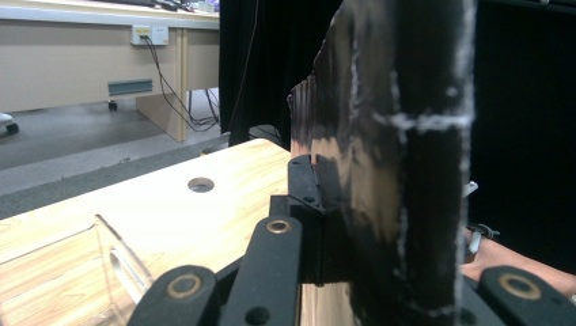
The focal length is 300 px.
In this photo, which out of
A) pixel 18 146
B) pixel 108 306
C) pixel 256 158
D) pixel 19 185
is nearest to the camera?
pixel 108 306

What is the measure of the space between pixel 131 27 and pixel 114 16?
78 millimetres

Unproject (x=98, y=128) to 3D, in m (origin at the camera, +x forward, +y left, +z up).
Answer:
(1.787, 1.159, 0.213)

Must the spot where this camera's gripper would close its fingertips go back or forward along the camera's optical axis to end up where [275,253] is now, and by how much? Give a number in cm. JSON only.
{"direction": "back", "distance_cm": 4.9}

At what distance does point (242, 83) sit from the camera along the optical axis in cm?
153.8

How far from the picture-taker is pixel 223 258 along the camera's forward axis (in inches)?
16.68

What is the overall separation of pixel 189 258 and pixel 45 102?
1271 mm

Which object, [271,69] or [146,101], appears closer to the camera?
[271,69]

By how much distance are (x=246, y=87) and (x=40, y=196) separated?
3.420ft

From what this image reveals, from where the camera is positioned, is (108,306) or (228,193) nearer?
(108,306)

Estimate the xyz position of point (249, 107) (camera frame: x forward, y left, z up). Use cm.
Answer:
(164.4, 21.8, 30.8)

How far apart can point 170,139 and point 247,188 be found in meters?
1.44

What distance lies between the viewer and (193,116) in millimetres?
1911

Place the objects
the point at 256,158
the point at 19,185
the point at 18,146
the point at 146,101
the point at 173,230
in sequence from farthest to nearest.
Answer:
the point at 146,101
the point at 18,146
the point at 19,185
the point at 256,158
the point at 173,230

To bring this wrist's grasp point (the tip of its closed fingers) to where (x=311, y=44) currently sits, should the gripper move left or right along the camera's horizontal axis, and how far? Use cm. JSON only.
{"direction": "right", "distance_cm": 10.8}

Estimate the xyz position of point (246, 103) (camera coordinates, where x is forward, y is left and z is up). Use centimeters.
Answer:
(161.5, 22.9, 32.5)

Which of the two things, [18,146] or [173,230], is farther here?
[18,146]

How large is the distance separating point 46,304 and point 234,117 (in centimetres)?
137.7

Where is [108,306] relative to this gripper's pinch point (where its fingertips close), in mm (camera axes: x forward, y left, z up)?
(223, 217, -157)

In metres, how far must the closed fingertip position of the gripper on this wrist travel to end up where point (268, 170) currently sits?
0.53

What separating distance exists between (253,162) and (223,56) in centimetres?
99.2

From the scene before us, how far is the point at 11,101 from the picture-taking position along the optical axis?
115.6 cm

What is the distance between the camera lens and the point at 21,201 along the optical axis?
3.924ft

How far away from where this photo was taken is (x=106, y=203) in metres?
0.47

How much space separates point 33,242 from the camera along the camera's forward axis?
0.39 m

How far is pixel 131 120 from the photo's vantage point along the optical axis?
1.95 metres

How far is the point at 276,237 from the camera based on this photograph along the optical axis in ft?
0.23
